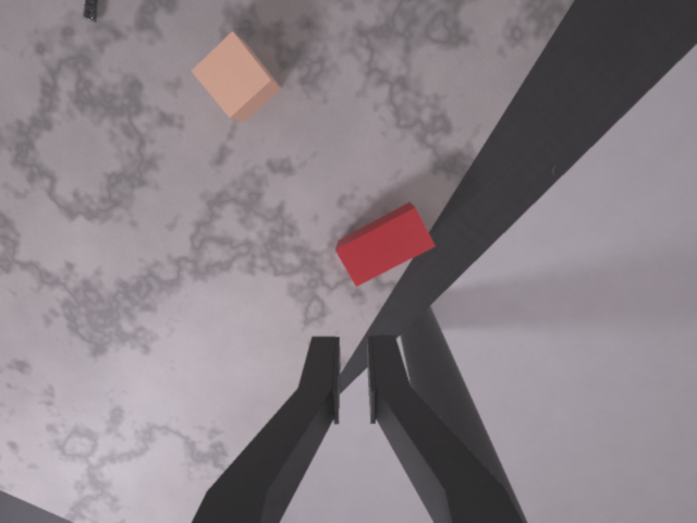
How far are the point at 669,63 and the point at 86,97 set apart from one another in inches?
10.82

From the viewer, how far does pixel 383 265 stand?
194mm

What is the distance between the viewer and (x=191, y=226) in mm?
214

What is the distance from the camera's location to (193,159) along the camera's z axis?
205 millimetres

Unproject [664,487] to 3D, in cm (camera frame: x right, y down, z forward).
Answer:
(87.2, 62.3, 113.0)

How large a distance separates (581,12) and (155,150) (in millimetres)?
210

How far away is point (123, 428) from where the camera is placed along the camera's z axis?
0.813 feet

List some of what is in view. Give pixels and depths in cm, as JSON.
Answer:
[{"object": "block", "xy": [383, 244], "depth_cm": 19.1}]

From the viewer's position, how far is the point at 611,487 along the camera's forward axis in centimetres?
113.5

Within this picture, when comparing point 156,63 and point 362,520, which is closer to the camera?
point 156,63

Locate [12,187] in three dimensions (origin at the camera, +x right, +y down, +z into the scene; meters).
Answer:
(-0.174, -0.038, 0.212)

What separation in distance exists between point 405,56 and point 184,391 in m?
0.216

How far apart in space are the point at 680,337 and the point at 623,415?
246mm

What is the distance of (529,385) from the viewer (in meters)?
1.062

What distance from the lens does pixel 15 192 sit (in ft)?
0.697

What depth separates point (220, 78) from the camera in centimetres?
17.3

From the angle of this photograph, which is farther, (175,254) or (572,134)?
(175,254)

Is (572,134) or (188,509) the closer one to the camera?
(572,134)
